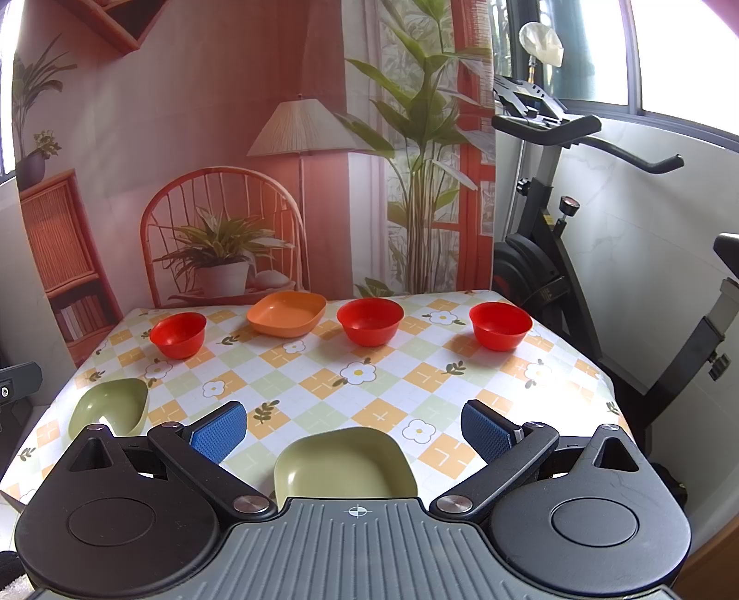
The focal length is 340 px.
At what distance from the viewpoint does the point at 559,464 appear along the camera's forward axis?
3.06 inches

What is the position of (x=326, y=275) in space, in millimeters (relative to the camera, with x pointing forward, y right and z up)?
(892, -72, 121)

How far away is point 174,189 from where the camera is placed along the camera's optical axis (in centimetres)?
67.3

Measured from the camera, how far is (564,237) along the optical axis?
1.04 m

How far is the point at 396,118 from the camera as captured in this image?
0.71m

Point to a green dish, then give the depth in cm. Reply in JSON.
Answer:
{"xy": [344, 464], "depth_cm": 38.7}

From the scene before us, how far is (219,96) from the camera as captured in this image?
59.2 centimetres

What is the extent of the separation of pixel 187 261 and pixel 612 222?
123.7 centimetres

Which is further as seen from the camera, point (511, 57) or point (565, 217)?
point (511, 57)

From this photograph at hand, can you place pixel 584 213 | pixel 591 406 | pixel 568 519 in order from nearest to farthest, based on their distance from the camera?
pixel 568 519 → pixel 591 406 → pixel 584 213

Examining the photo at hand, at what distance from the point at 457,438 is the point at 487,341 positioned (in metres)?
0.21

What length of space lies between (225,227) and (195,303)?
23.0 centimetres

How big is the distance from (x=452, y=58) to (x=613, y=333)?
37.08 inches

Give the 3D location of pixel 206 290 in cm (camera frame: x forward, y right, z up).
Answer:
(84.8, -38.9, 8.2)

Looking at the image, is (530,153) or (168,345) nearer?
(168,345)

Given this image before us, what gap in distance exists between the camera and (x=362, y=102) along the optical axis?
0.67m

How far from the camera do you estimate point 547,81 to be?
3.285ft

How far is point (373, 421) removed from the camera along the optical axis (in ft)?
1.51
